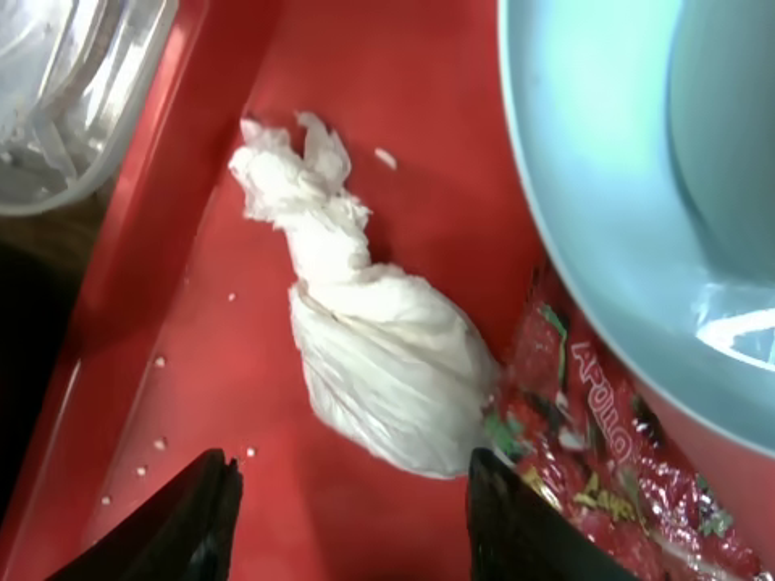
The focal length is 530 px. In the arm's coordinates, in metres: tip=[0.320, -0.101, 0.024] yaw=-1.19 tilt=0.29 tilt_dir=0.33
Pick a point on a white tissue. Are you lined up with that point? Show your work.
White tissue: at (368, 363)
Going straight down, the gripper lands at: (347, 437)
Offset right in the image ≈ 0.004 m
Offset up in the image ≈ 0.017 m
Image right, in the arm's axes = (cos(yaw), sin(yaw)) = (cos(-1.19), sin(-1.19)) = (0.372, -0.928)
Image up, in the arm's axes = (-sin(yaw), cos(yaw)) = (0.928, 0.372)
Move = offset right × image right + offset up × image up = 0.004 × (0.372, -0.928) + 0.017 × (0.928, 0.372) = (0.017, 0.003) m
Goal = tip + move = (0.320, -0.101) + (0.017, 0.003) = (0.337, -0.098) m
Distance to move = √(0.017² + 0.003²) = 0.017 m
Lined up (within 0.02 m)? 0.017 < 0.02, so yes
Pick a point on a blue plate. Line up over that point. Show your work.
Blue plate: at (578, 242)
Going straight down, the gripper lands at: (347, 437)
Offset right in the image ≈ 0.049 m
Offset up in the image ≈ 0.041 m
Image right, in the arm's axes = (cos(yaw), sin(yaw)) = (cos(-1.19), sin(-1.19)) = (0.372, -0.928)
Image up, in the arm's axes = (-sin(yaw), cos(yaw)) = (0.928, 0.372)
Move = offset right × image right + offset up × image up = 0.049 × (0.372, -0.928) + 0.041 × (0.928, 0.372) = (0.056, -0.030) m
Goal = tip + move = (0.320, -0.101) + (0.056, -0.030) = (0.376, -0.131) m
Distance to move = √(0.056² + (-0.030)²) = 0.064 m
Lined up already (within 0.02 m)? 0.064 ≥ 0.02, so no
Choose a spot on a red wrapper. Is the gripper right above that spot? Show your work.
Red wrapper: at (594, 460)
Going straight down, the gripper lands at: (347, 437)
Offset right in the image ≈ 0.055 m
Offset up in the image ≈ -0.006 m
Image right, in the arm's axes = (cos(yaw), sin(yaw)) = (cos(-1.19), sin(-1.19)) = (0.372, -0.928)
Image up, in the arm's axes = (-sin(yaw), cos(yaw)) = (0.928, 0.372)
Move = offset right × image right + offset up × image up = 0.055 × (0.372, -0.928) + (-0.006) × (0.928, 0.372) = (0.015, -0.053) m
Goal = tip + move = (0.320, -0.101) + (0.015, -0.053) = (0.335, -0.154) m
Distance to move = √(0.015² + (-0.053)²) = 0.055 m
Lined up (within 0.02 m)? 0.055 ≥ 0.02, so no
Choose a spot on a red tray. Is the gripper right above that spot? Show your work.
Red tray: at (223, 210)
Going straight down, the gripper lands at: (347, 437)
Offset right in the image ≈ -0.027 m
Offset up in the image ≈ 0.048 m
Image right, in the arm's axes = (cos(yaw), sin(yaw)) = (cos(-1.19), sin(-1.19)) = (0.372, -0.928)
Image up, in the arm's axes = (-sin(yaw), cos(yaw)) = (0.928, 0.372)
Move = offset right × image right + offset up × image up = -0.027 × (0.372, -0.928) + 0.048 × (0.928, 0.372) = (0.035, 0.043) m
Goal = tip + move = (0.320, -0.101) + (0.035, 0.043) = (0.355, -0.058) m
Distance to move = √(0.035² + 0.043²) = 0.055 m
Lined up (within 0.02 m)? 0.055 ≥ 0.02, so no
